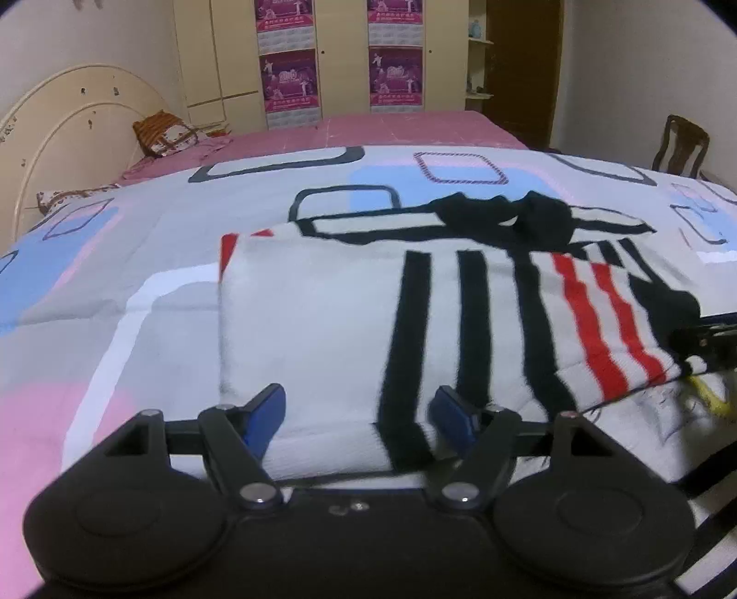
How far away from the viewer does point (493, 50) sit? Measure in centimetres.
Maybe 203.1 cm.
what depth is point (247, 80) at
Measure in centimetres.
I'd say 190.3 cm.
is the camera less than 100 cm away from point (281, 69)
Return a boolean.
False
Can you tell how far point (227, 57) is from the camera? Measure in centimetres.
The depth is 173.7 cm.
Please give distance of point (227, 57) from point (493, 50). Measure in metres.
Just about 2.016 m.
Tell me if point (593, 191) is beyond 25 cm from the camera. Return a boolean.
True
